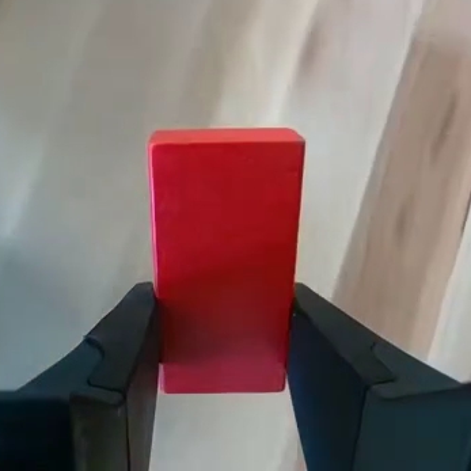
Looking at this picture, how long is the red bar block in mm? 57
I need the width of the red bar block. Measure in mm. 28
